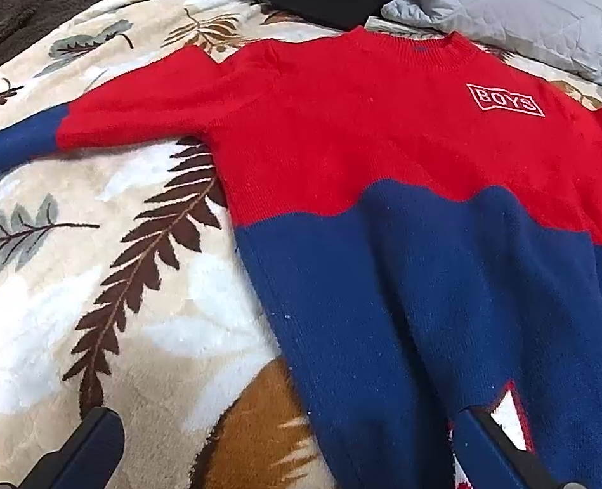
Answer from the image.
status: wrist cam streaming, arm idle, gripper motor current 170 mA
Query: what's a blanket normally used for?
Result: keeping warm in bed
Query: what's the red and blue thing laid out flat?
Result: It's a long-sleeved knit sweater.
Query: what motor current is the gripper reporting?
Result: 170 mA
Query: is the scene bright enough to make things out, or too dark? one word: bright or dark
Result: Bright
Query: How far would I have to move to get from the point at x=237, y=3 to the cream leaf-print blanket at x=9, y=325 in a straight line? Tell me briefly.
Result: Roughly 550 mm in a straight line.
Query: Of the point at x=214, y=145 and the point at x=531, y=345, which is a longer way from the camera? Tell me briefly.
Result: Farther: the point at x=214, y=145
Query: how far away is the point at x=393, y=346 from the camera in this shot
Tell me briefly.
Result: It's roughly 156 mm from the lens.
